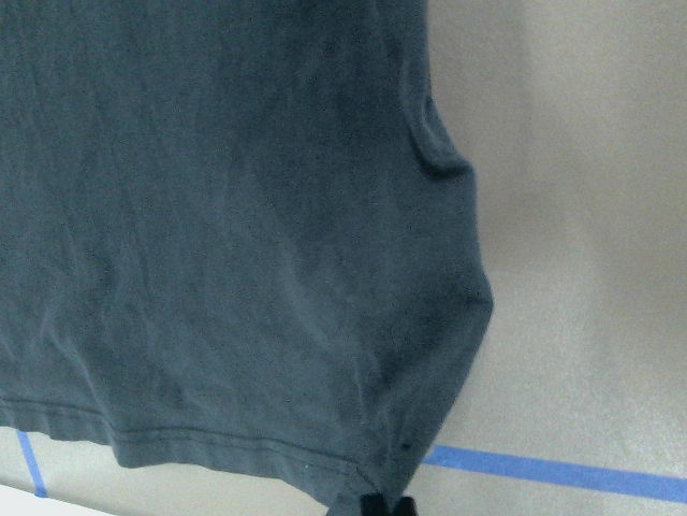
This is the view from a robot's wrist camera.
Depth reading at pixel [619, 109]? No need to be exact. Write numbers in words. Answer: Six inches.
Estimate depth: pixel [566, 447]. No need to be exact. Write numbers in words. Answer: Seven inches.
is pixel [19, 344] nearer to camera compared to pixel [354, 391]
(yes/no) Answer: No.
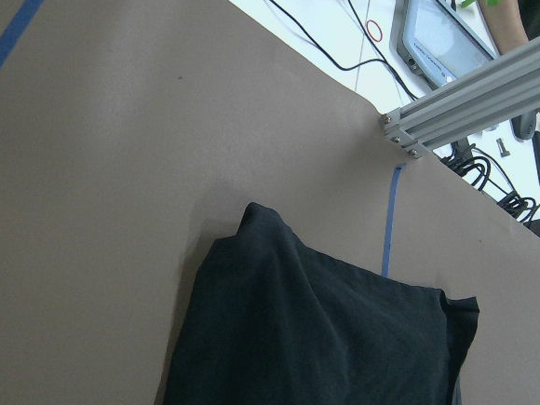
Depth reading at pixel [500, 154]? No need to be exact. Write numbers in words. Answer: Thirty-seven inches.
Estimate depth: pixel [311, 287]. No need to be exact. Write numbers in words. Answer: Fifteen inches.
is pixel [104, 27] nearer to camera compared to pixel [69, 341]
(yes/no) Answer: No.
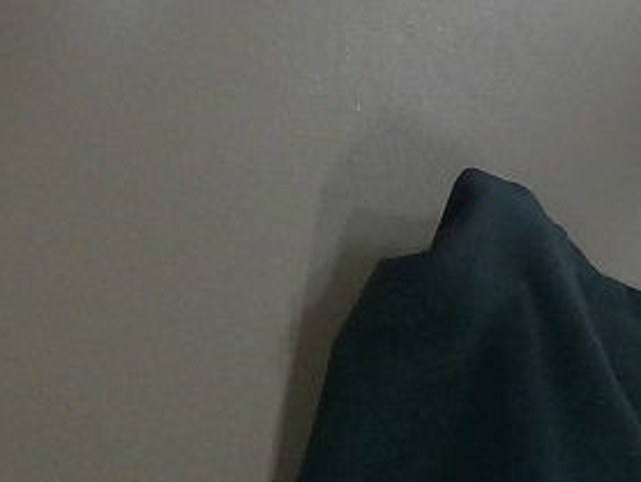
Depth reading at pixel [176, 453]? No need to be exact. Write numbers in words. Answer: Thirteen inches.
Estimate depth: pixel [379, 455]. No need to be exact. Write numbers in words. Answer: Thirteen inches.
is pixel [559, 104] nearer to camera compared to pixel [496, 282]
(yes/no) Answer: No.
